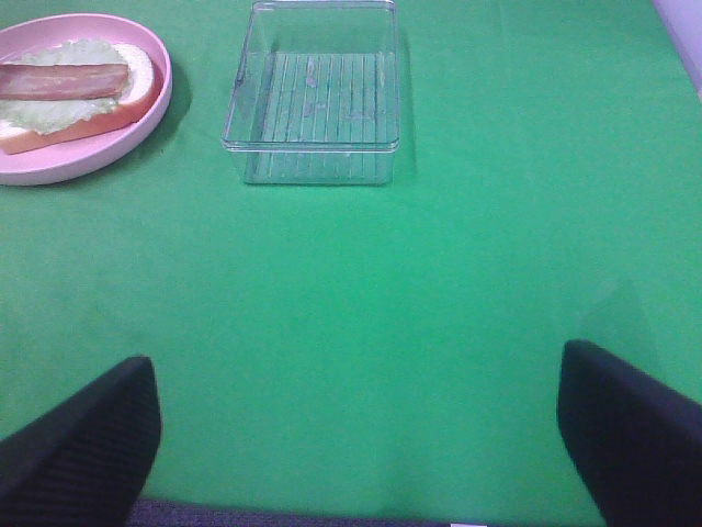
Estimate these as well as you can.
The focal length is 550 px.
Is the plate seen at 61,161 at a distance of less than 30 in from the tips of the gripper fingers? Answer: yep
